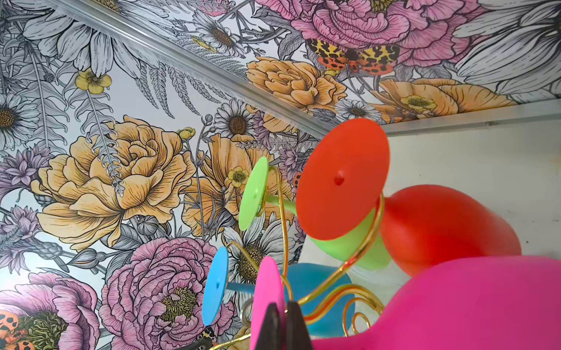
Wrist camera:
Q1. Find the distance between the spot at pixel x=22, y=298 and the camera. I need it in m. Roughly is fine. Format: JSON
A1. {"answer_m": 0.58}

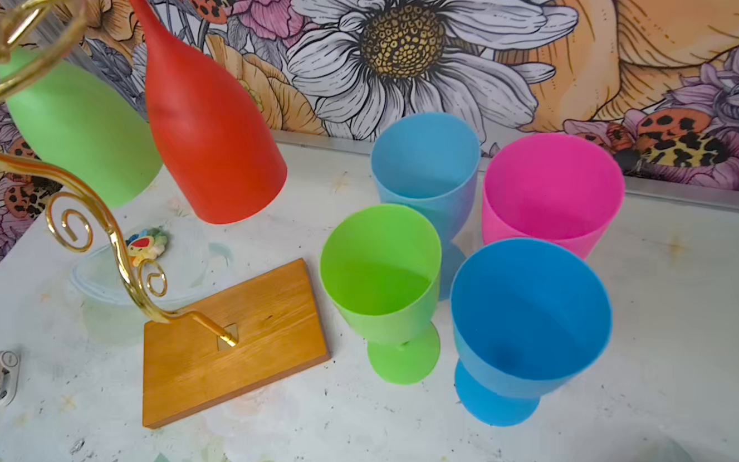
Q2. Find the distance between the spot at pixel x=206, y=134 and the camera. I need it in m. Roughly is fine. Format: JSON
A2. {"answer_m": 0.24}

